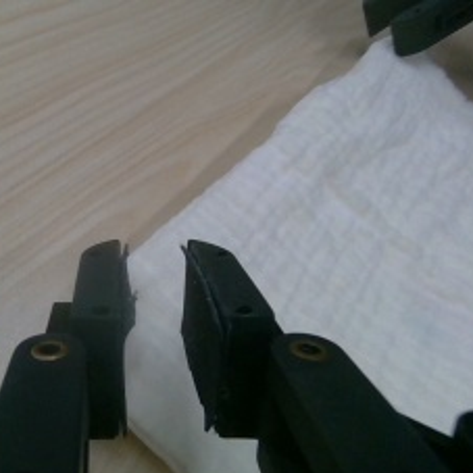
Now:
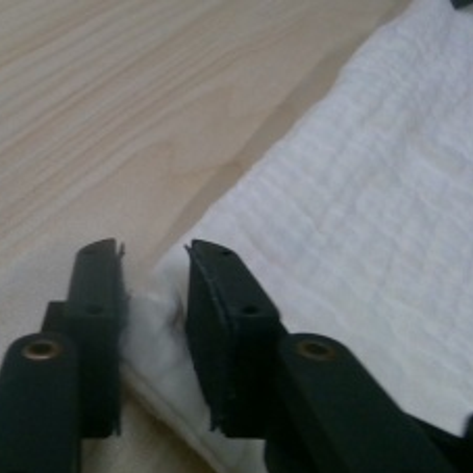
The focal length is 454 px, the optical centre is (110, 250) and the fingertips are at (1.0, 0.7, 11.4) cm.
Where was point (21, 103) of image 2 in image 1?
[0, 173]
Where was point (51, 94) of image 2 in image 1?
[27, 165]
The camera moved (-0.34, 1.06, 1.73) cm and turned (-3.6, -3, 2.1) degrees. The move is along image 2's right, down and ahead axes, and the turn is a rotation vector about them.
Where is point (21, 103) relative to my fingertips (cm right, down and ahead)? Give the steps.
Same point in image 1: (0, 173)
Lens distortion: small
With the camera's turn undone = (0, 173) rotated by (3.6, 3, -2.1) degrees = (20, 148)
Parallax in y = 148 - 103 = 45 px
Pixels from centre = 148 - 250 = -102 px
Depth = (focal length * move down - pixels from centre * move ahead) / parallax = (454 * 1.06 - (-102) * 1.73) / 45 = (481.24 - (-176.46)) / 45 = 657.7 / 45 = 14.6 cm
Right of the camera = (x - centre x) * depth / focal length = (21 - 110) * 14.6 / 454 = -2.9 cm
Down from the camera = (y - centre y) * depth / focal length = (103 - 250) * 14.6 / 454 = -4.7 cm
From the fingertips = (right, down, depth) - fingertips = (-2.9, -4.7, 14.6) - (1.0, 0.7, 11.4) = (-3.9, -5.4, 3.2) cm
Between the fingers? no
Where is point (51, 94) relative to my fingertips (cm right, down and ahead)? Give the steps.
Same point in image 1: (27, 165)
Lens distortion: small
With the camera's turn undone = (27, 165) rotated by (3.6, 3, -2.1) degrees = (47, 139)
Parallax in y = 139 - 94 = 45 px
Pixels from centre = 139 - 250 = -111 px
Depth = (focal length * move down - pixels from centre * move ahead) / parallax = (454 * 1.06 - (-111) * 1.73) / 45 = (481.24 - (-192.03)) / 45 = 673.27 / 45 = 15.0 cm
Right of the camera = (x - centre x) * depth / focal length = (51 - 110) * 15.0 / 454 = -1.9 cm
Down from the camera = (y - centre y) * depth / focal length = (94 - 250) * 15.0 / 454 = -5.2 cm
From the fingertips = (right, down, depth) - fingertips = (-1.9, -5.2, 15.0) - (1.0, 0.7, 11.4) = (-2.9, -5.9, 3.6) cm
Between the fingers? no
